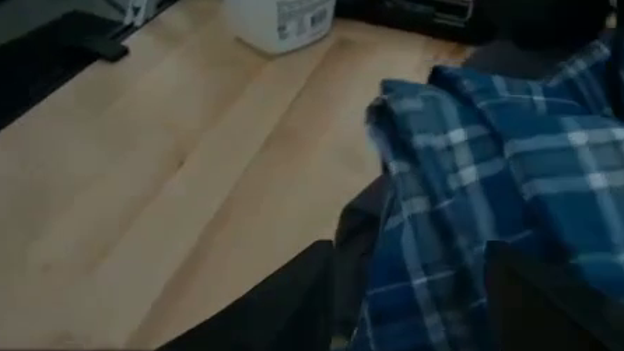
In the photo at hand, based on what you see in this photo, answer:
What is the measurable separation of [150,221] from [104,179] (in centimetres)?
5.7

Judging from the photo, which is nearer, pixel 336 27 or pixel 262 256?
pixel 262 256

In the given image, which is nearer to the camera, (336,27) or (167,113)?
(167,113)

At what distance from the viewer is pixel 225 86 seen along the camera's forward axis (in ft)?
1.414

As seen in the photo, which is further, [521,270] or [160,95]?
[160,95]

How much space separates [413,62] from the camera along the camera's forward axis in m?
0.466

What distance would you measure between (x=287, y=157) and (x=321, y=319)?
0.280 metres

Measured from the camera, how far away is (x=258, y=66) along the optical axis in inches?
17.89

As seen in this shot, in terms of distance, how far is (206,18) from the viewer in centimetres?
52.1

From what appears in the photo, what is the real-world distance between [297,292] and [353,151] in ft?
0.974

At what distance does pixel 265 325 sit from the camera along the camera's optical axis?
0.219 ft

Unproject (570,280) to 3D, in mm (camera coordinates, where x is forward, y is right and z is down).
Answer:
(78, 47, 19)

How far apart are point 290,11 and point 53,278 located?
296 mm

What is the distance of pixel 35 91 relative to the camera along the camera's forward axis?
0.423m

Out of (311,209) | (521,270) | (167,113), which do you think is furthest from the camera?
(167,113)

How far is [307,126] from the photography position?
391 mm

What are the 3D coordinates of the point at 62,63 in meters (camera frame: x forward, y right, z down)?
(0.455, -0.230, -0.104)

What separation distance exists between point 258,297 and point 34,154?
354mm

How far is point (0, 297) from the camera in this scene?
0.929 ft

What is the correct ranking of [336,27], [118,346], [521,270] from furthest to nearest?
[336,27]
[118,346]
[521,270]

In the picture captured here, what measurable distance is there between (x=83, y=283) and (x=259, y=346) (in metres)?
0.265

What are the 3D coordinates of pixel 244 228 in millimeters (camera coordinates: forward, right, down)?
(315, -45, 36)

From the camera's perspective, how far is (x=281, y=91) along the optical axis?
0.427 meters
